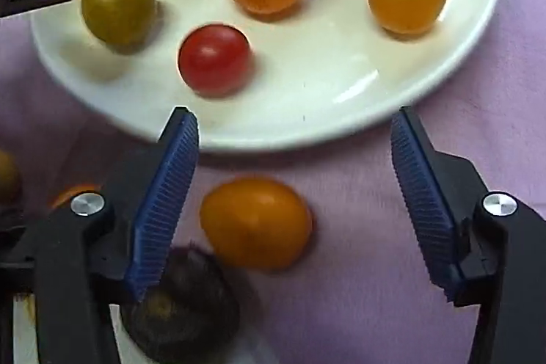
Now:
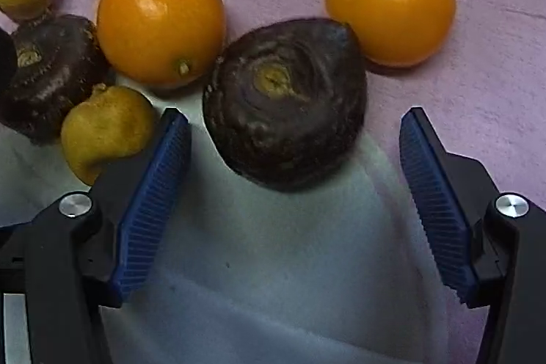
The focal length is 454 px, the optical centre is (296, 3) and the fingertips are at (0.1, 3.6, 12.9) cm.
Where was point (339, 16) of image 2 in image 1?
[212, 239]
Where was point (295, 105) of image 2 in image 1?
[178, 320]
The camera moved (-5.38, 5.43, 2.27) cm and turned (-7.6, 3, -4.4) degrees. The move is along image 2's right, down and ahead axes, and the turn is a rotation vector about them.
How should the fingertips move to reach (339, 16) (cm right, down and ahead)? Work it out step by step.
In image 1: (212, 239)
Lens distortion: large, but it has little effect on this depth
With the camera's turn undone = (212, 239) rotated by (7.6, -3, 4.4) degrees = (178, 162)
Disparity in x = 178 - 339 = -161 px
Pixels from centre = 178 - 296 = -118 px
Depth = (focal length * move right - pixels from centre * move ahead) / disparity = (454 * (-5.38) - (-118) * 2.27) / (-161) = (-2442.52 - (-267.86)) / (-161) = -2174.66 / (-161) = 13.5 cm
Right of the camera = (x - centre x) * depth / focal length = (339 - 296) * 13.5 / 454 = 1.3 cm
Down from the camera = (y - centre y) * depth / focal length = (16 - 3) * 13.5 / 454 = 0.4 cm
Offset = (right, down, depth) - fingertips = (1.3, 0.4, 13.5) - (0.1, 3.6, 12.9) = (1.2, -3.2, 0.6) cm
Would the fingertips close on that exact spot? no
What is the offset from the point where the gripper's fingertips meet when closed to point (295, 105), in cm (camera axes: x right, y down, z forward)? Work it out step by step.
In image 1: (178, 320)
Lens distortion: too large to triangulate
Depth: about 10.8 cm
Right of the camera = (x - centre x) * depth / focal length = (295 - 296) * 10.8 / 454 = 0.0 cm
Down from the camera = (y - centre y) * depth / focal length = (105 - 3) * 10.8 / 454 = 2.4 cm
Offset = (right, down, depth) - fingertips = (0.0, 2.4, 10.8) - (0.1, 3.6, 12.9) = (-0.1, -1.2, -2.1) cm
Would the fingertips close on that exact spot? maybe
